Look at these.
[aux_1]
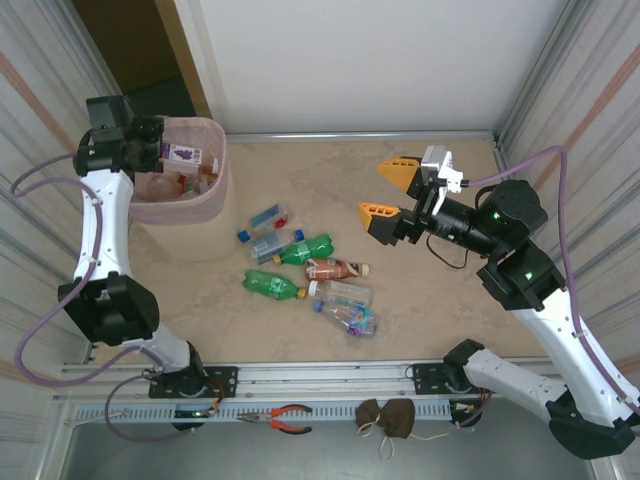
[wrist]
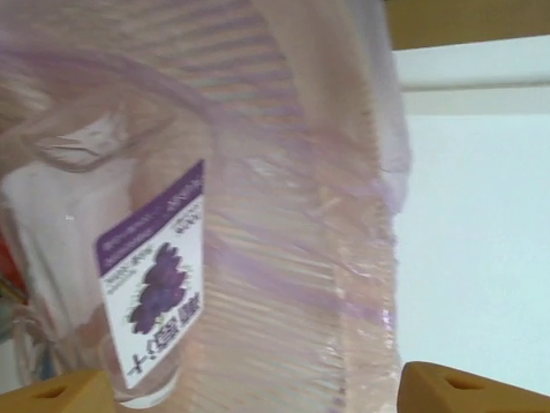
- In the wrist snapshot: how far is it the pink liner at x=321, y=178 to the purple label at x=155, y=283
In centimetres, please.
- ~7 centimeters
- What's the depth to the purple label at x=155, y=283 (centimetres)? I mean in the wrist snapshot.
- ~16 centimeters
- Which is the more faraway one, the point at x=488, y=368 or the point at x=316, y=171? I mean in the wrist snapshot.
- The point at x=488, y=368
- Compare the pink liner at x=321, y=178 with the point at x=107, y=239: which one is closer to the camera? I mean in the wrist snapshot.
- The point at x=107, y=239
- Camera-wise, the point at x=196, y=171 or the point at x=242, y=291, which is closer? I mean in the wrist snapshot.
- The point at x=196, y=171
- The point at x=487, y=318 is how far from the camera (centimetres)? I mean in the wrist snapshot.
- ~50 centimeters
